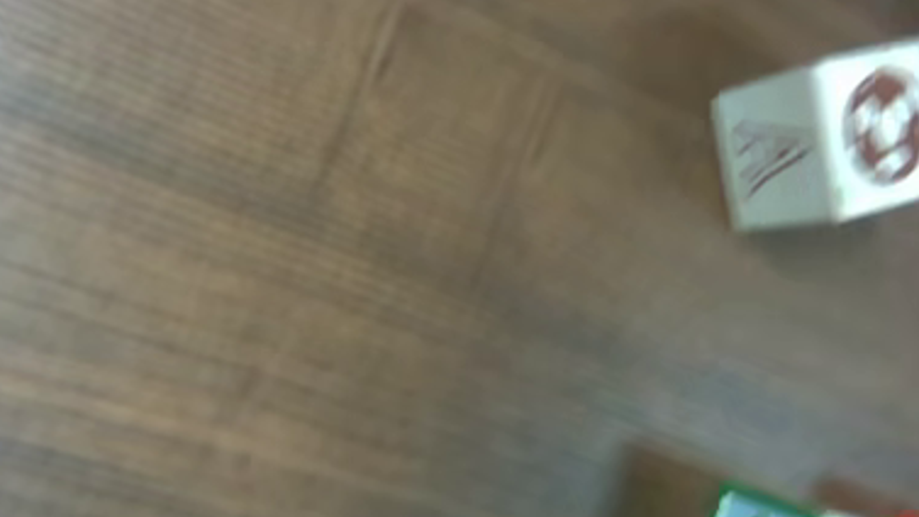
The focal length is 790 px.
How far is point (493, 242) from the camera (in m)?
0.161
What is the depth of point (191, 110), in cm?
14.1
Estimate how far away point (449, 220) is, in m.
0.158
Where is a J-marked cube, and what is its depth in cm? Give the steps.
Pixel: (832, 145)
Opposite edges: (817, 63), (848, 219)
Size in the image = √((848 - 817)² + (219 - 63)²) = 159 px
Real size ≈ 3.0 cm
Depth = focal length · real size / size in the image = 790 · 3.0 / 159 = 14.9 cm
